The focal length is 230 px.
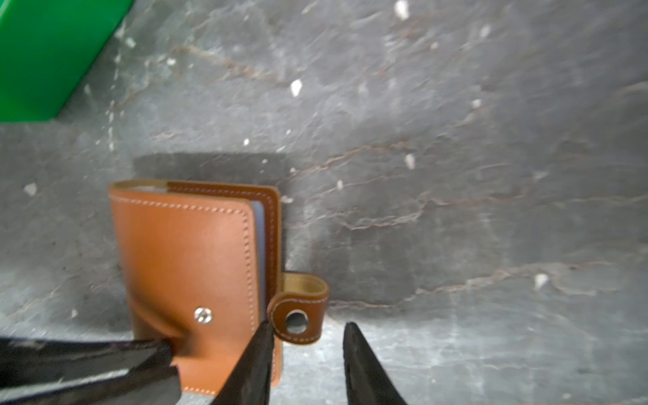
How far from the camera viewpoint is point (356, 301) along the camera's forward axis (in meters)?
0.12

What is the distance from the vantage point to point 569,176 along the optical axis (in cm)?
9.5

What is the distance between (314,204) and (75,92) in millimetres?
130

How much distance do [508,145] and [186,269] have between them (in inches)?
5.72

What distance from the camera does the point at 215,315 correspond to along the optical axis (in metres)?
0.10

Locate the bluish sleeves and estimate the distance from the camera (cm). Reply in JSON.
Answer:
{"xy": [258, 245], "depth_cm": 9.4}

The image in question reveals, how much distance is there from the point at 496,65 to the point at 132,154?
0.17 m

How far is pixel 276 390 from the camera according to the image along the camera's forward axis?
13.1 centimetres

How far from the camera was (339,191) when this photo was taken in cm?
10.7

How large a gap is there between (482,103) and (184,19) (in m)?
0.13

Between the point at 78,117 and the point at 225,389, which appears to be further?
the point at 78,117

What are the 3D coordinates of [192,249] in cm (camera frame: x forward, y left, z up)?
(9.6, 4.9, -1.8)

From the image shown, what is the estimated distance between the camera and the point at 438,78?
94mm

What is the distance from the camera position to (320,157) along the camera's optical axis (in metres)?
0.10

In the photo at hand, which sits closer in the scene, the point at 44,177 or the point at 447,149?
the point at 447,149

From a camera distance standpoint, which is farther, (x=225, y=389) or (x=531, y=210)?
(x=531, y=210)

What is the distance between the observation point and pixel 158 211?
0.10m

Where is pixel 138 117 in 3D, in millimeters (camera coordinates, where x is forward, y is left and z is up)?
(111, 84, 40)
